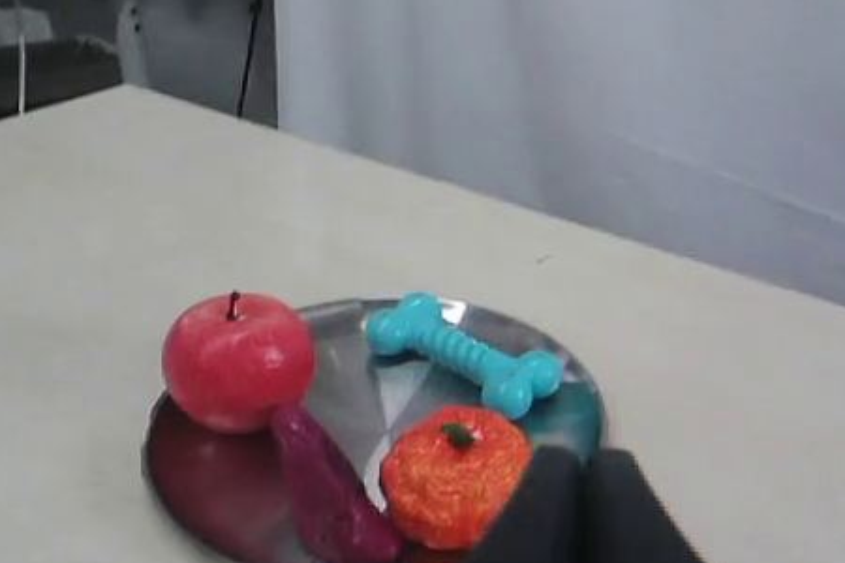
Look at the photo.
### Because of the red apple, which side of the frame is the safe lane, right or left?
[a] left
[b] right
[b] right

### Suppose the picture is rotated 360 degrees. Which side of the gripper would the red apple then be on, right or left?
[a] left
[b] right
[a] left

